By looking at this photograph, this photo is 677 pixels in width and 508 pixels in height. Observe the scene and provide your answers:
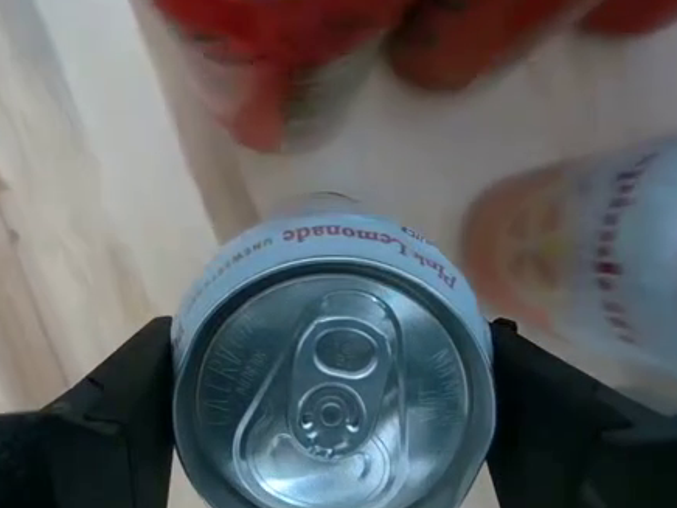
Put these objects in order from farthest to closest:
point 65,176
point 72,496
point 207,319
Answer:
point 65,176 > point 207,319 > point 72,496

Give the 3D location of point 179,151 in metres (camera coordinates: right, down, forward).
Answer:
(-0.080, -0.052, 0.246)

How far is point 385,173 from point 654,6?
0.388ft

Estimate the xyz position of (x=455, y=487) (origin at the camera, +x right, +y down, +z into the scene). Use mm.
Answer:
(19, 38, 84)

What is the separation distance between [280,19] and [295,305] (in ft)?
0.172

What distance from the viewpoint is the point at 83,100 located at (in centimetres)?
24.0

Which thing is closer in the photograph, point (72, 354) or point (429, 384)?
point (429, 384)

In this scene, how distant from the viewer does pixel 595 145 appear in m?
0.222

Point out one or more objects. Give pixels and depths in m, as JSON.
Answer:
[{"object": "can", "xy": [328, 386], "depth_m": 0.081}]

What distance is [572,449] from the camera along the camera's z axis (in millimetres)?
73

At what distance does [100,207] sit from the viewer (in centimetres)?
24.2

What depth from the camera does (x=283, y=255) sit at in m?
0.081

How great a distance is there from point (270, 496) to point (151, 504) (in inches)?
0.76

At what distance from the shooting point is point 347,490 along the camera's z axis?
0.082m

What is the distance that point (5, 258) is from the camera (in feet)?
0.777

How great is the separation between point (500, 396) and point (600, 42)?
0.195 meters

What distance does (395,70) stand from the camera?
0.208 meters

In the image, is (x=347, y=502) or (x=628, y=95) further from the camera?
(x=628, y=95)
